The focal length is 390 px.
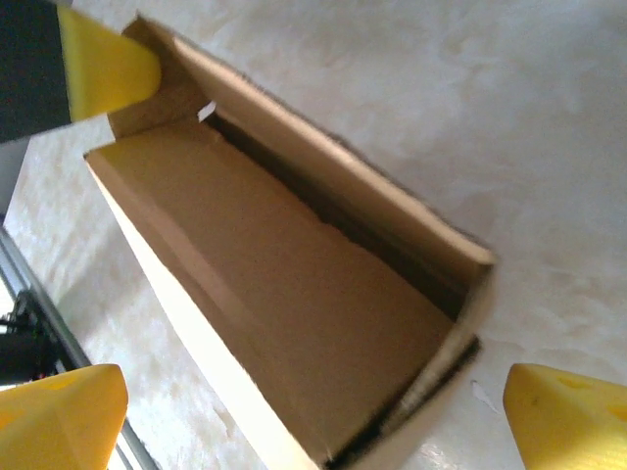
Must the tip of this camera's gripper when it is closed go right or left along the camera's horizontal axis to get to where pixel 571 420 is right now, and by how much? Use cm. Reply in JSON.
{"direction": "right", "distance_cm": 4.8}

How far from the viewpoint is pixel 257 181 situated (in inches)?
5.52

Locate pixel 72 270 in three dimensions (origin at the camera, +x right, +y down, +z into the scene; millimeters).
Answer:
(-279, 37, 442)

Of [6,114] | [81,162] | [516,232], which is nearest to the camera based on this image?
[6,114]

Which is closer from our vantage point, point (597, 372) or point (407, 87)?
point (597, 372)

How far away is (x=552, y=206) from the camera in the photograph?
0.590 ft

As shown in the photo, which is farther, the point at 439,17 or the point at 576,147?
the point at 439,17

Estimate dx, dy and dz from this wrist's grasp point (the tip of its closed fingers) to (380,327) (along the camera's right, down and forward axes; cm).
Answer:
(1.6, -1.3, 0.5)

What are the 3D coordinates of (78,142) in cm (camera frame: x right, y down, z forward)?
(-29.0, -11.9, 47.1)

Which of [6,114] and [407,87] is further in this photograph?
[407,87]

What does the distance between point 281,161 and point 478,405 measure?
0.15 m

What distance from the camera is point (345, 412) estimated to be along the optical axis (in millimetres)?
84

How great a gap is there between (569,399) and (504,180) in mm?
143

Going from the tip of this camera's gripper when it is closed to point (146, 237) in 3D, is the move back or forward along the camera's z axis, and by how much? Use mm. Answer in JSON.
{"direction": "forward", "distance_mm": 28}

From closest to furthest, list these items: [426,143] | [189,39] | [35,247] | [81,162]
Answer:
[426,143] → [189,39] → [81,162] → [35,247]

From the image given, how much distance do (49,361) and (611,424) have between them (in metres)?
0.52

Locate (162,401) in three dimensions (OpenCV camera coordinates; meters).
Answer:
(-0.128, 0.138, 0.324)

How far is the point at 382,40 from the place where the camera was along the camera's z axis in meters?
0.24

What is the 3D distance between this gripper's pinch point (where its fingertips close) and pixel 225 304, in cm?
3.3

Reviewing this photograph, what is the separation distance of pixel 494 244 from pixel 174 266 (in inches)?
6.04

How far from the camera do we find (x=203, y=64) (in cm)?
12.6

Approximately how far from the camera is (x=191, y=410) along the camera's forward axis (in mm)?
303

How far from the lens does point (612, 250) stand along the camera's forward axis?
0.17m

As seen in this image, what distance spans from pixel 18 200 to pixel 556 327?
68.7 centimetres

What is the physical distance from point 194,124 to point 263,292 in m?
0.09

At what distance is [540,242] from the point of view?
18.1 centimetres

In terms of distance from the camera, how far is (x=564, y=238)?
175 mm
